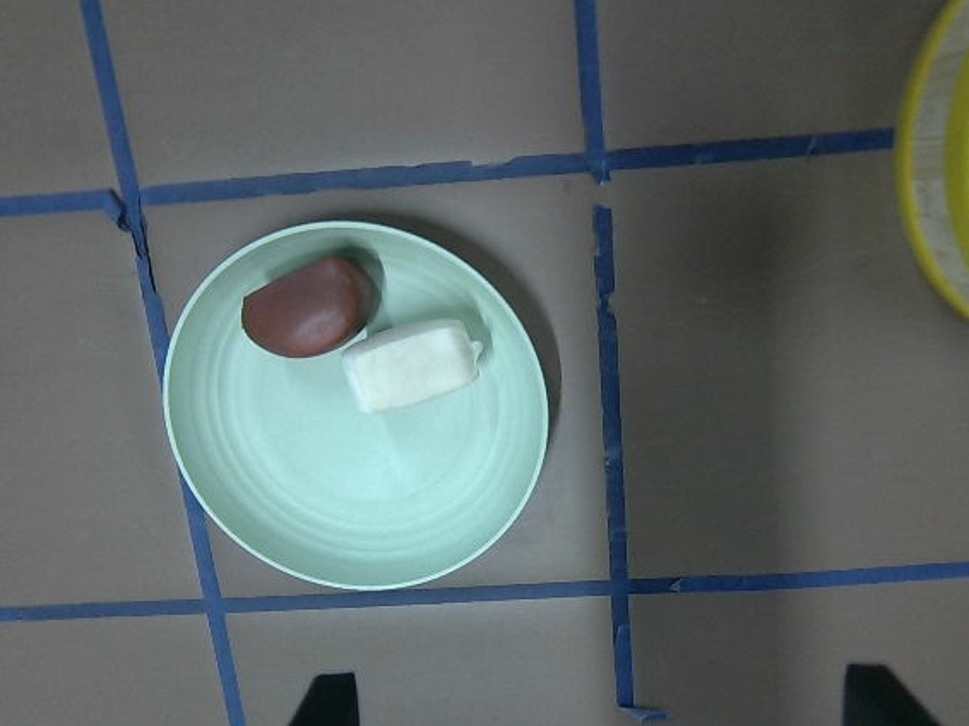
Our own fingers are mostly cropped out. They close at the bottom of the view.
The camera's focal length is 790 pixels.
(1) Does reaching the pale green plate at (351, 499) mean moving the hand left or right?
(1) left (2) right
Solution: (1) left
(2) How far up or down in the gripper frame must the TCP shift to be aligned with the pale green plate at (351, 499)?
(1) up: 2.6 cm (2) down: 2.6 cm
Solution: (2) down: 2.6 cm
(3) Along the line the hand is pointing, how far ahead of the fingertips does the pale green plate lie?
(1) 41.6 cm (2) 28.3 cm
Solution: (2) 28.3 cm
